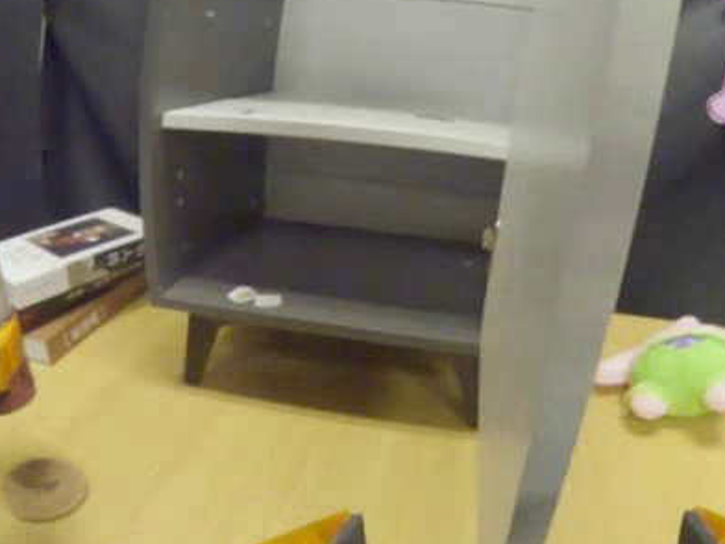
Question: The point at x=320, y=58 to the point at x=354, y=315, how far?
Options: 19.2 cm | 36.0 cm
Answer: 36.0 cm

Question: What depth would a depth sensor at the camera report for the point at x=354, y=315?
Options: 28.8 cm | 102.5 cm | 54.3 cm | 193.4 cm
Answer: 54.3 cm

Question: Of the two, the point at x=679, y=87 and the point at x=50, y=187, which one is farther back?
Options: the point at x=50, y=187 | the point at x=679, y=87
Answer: the point at x=50, y=187

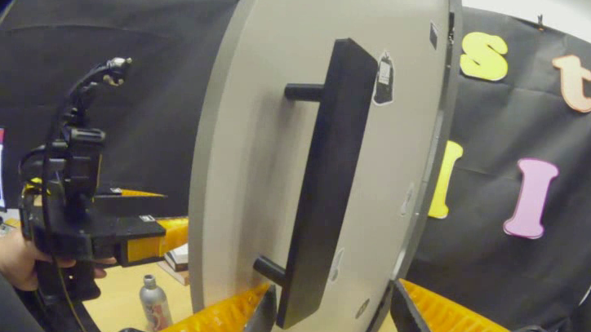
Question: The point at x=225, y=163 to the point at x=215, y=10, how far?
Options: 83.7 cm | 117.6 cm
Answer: 117.6 cm

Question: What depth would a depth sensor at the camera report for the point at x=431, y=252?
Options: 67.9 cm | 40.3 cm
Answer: 67.9 cm

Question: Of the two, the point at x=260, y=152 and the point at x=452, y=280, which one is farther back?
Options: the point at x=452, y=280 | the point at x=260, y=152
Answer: the point at x=452, y=280

